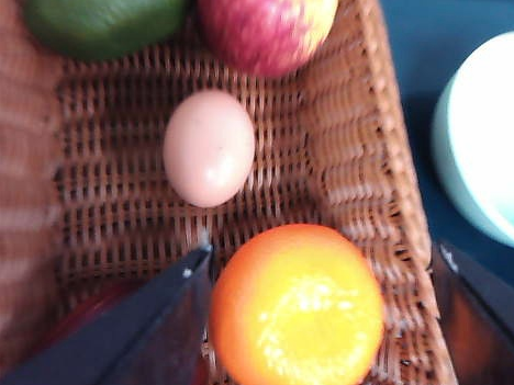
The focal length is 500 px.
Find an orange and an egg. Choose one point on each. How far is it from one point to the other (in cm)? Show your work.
Orange: at (295, 316), depth ~ 20.6 cm
Egg: at (210, 138), depth ~ 23.6 cm
Gap across the image ~ 8.5 cm
Depth gap = 23.6 - 20.6 = 3.0 cm
Distance = sqrt(gap across the image**2 + depth gap**2) = sqrt(8.5**2 + 3.0**2) = 9.0 cm
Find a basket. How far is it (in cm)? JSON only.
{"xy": [70, 208], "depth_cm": 24.0}
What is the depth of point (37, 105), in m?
0.232
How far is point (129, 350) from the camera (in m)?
0.081
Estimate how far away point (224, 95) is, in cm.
25.1
